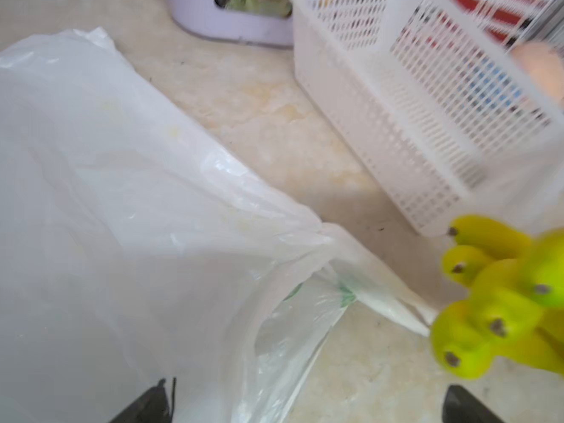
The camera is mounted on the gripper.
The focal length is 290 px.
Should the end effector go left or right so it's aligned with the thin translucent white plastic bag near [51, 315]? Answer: left
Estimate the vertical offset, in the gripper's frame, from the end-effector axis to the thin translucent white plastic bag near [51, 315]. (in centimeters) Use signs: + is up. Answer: -5.8
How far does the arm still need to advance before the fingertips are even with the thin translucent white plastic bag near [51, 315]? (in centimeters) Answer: 10.7
